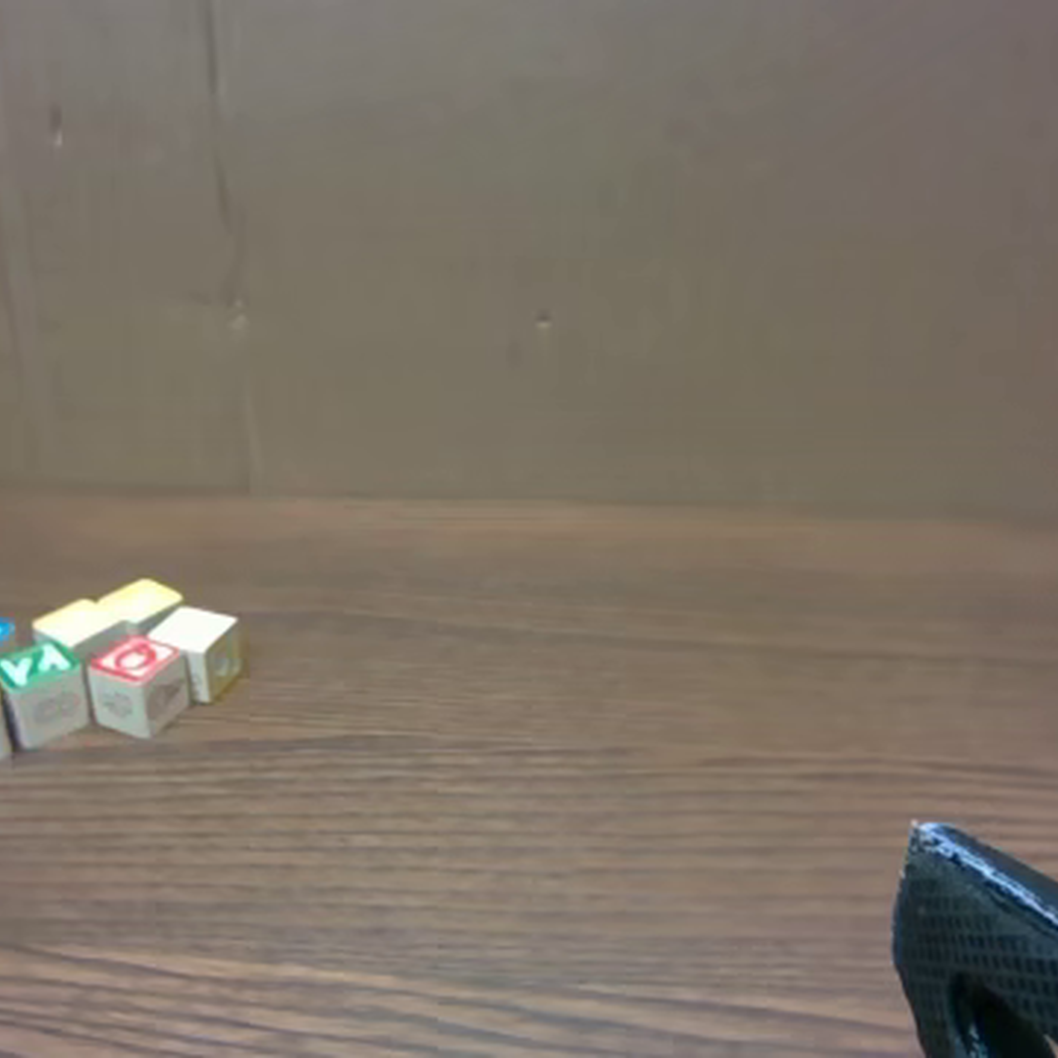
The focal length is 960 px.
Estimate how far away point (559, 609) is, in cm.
50.7
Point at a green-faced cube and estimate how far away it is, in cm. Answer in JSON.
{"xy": [42, 674], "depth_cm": 39.9}
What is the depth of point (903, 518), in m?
0.61
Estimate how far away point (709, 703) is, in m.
0.43
